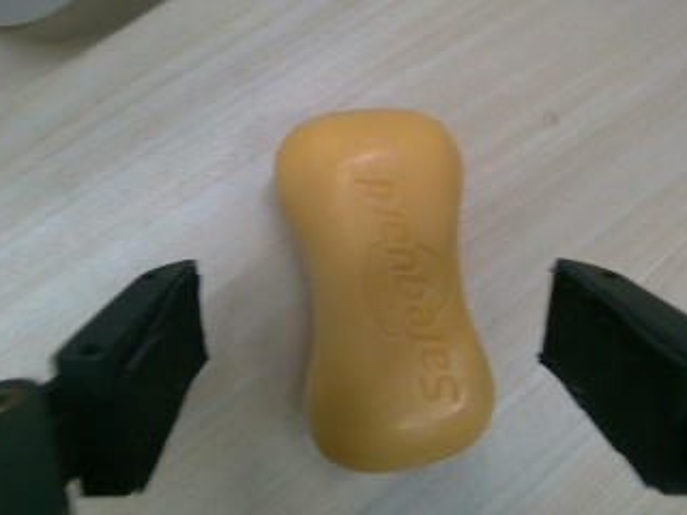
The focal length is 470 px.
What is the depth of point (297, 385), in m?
0.136
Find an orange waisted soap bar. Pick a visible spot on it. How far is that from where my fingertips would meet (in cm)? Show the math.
Where the fingertips would meet: at (368, 288), depth ≈ 11.4 cm
Orange waisted soap bar: at (368, 166), depth ≈ 11.1 cm
Ahead = object depth - fingertip depth = 11.1 - 11.4 = -0.3 cm
Right of the fingertips ≈ 0.0 cm
Down from the fingertips ≈ -2.9 cm
Straight-line distance = sqrt(ahead^2 + right^2 + down^2) = sqrt((-0.3)^2 + 0.0^2 + (-2.9)^2) = 2.9 cm
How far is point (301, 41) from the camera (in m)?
0.141
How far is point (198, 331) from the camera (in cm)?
9.5
